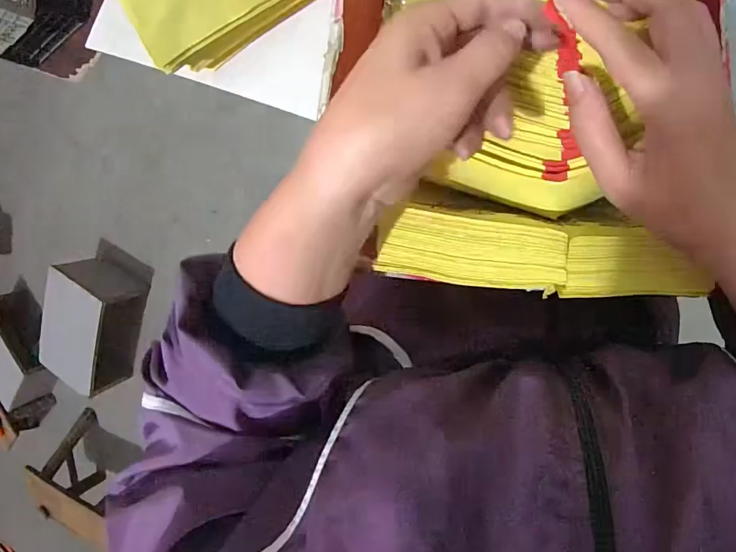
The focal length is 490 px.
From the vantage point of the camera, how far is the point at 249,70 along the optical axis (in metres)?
0.419

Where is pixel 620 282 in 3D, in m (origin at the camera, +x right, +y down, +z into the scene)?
(0.150, 0.006, 0.261)

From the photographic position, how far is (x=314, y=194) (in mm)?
206

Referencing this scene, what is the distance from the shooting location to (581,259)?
0.869ft

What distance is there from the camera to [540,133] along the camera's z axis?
26.4 cm

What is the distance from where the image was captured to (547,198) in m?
0.277

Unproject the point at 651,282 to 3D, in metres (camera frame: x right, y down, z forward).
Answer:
(0.169, 0.006, 0.256)

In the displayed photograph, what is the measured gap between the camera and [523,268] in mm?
272

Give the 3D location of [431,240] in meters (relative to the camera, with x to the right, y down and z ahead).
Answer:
(0.037, -0.020, 0.280)

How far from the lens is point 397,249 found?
0.934ft

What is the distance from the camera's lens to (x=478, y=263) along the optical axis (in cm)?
27.7

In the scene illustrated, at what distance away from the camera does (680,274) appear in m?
0.248
